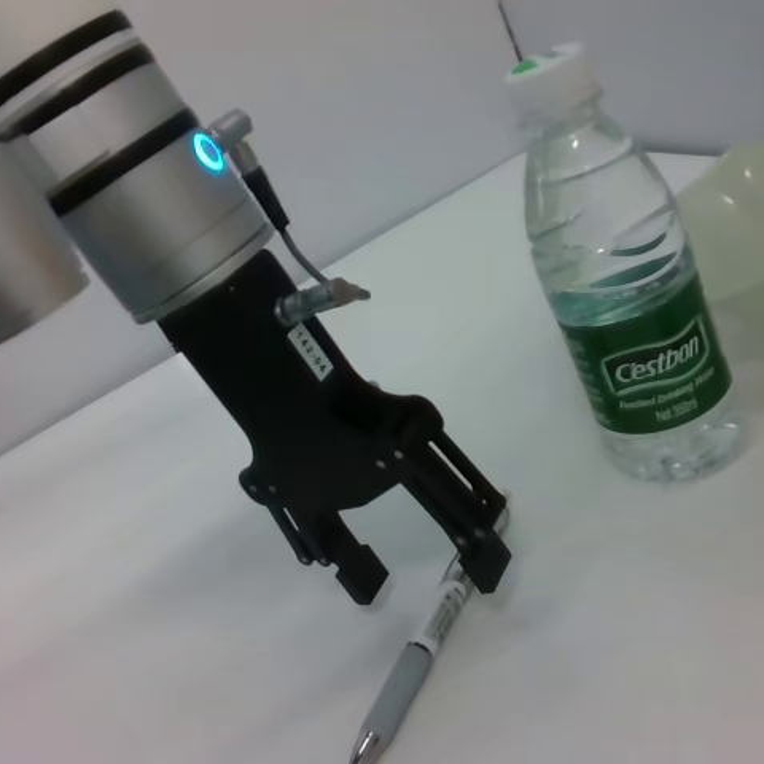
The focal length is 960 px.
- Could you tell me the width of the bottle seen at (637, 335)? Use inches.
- 2.2 in
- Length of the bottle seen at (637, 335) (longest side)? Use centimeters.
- 17.6 cm
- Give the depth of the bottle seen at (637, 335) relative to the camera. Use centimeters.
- 36.4 cm
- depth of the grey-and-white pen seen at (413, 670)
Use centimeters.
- 35.9 cm
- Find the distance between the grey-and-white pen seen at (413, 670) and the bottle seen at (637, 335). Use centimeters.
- 15.1 cm
